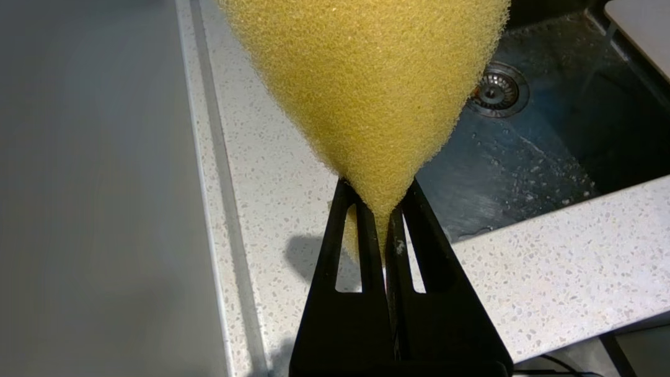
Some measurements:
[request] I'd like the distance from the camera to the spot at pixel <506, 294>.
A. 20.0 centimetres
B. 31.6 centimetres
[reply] B
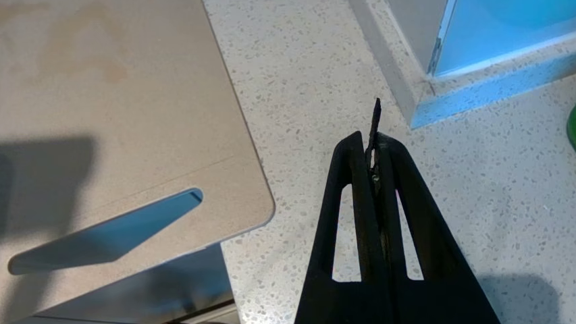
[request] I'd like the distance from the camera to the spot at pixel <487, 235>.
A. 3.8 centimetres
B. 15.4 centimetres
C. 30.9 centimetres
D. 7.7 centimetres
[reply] C
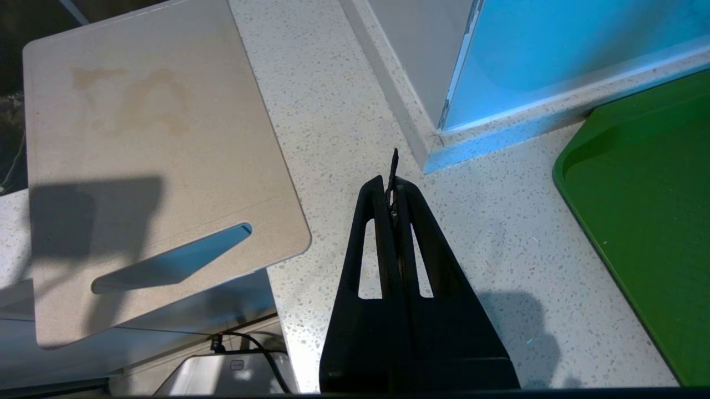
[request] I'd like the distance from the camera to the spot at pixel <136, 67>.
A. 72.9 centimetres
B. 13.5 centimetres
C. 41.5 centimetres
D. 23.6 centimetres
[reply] C
